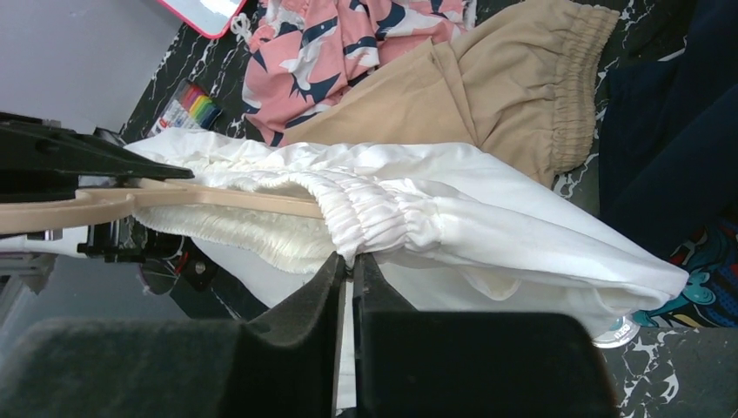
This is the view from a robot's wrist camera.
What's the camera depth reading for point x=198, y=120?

About 0.623 meters

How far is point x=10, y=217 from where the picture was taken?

About 0.108 meters

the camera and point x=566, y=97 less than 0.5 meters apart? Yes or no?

Yes

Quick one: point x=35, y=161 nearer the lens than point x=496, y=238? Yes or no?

No

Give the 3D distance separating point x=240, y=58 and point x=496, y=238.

About 0.614 meters

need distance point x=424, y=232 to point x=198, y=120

About 0.596 meters

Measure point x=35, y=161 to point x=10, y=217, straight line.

About 0.116 meters

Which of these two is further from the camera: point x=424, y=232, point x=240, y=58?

Point x=240, y=58

